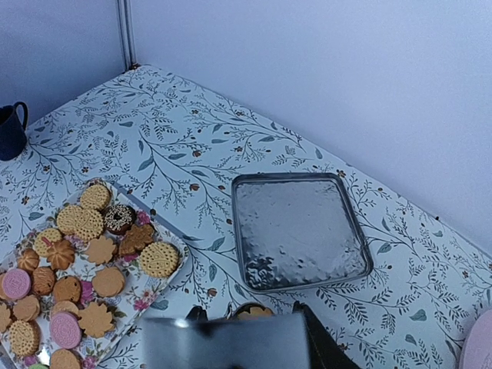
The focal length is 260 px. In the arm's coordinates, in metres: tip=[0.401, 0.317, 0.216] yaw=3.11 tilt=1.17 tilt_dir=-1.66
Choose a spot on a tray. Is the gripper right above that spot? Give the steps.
Tray: at (300, 236)
Where the gripper would land: (231, 355)
Error right in the image ≈ 0.093 m
Error up in the image ≈ 0.156 m
Image right, in the arm's axes = (cos(yaw), sin(yaw)) = (cos(3.11), sin(3.11)) = (-1.000, 0.032)
Image up, in the arm's axes = (-sin(yaw), cos(yaw)) = (-0.032, -1.000)
Move = error right × image right + error up × image up = 0.093 × (-1.000, 0.032) + 0.156 × (-0.032, -1.000) = (-0.098, -0.153) m
New position = tip + move = (0.401, 0.317) + (-0.098, -0.153) = (0.303, 0.164) m
Length of the move = √((-0.098)² + (-0.153)²) = 0.182 m
Lined up (within 0.02 m)? 0.182 ≥ 0.02, so no
